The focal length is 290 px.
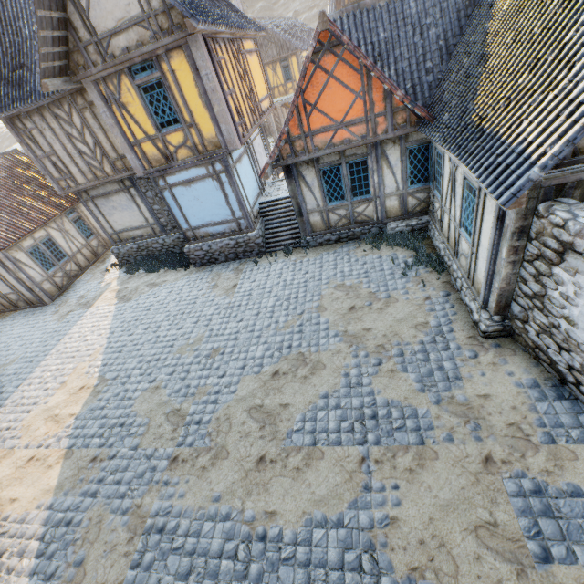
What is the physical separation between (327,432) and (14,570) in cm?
643

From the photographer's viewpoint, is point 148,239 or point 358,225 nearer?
point 358,225

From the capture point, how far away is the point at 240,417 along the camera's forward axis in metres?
6.65

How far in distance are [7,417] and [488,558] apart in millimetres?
12195

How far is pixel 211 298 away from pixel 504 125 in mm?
9182

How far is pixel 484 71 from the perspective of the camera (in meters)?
6.13

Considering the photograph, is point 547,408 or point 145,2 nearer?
point 547,408

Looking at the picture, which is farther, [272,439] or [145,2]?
[145,2]

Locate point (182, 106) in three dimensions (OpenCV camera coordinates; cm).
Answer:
(-340, -579, 911)

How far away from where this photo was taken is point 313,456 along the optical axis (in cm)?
559

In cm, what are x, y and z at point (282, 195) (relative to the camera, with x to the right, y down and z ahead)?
(-41, -416, 1262)

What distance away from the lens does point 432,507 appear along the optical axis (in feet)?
14.9

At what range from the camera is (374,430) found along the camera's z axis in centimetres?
566

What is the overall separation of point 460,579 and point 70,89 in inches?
600

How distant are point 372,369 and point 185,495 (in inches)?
181

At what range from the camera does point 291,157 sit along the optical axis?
8.95 meters

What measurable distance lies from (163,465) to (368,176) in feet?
32.2

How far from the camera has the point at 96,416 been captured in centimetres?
784

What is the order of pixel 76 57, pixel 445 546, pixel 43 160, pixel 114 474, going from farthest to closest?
pixel 43 160
pixel 76 57
pixel 114 474
pixel 445 546

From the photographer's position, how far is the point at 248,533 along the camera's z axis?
4945mm

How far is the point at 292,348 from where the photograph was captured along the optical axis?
7.80 meters

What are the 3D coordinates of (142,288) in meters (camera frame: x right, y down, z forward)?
(-6.47, -0.14, 12.66)

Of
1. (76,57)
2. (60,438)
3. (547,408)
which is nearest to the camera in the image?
(547,408)
